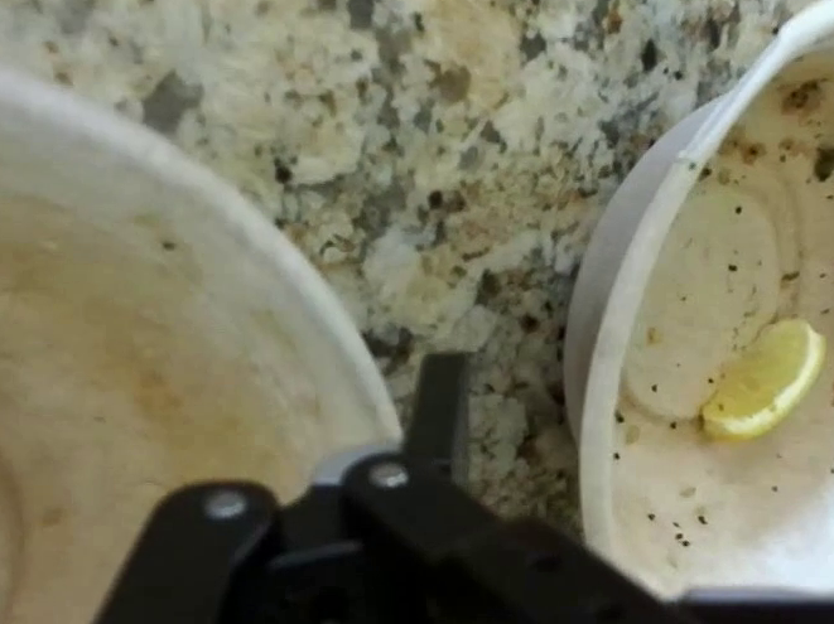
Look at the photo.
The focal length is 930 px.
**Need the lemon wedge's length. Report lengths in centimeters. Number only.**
5.2

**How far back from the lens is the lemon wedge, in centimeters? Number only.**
32.2

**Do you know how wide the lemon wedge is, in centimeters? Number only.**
2.7

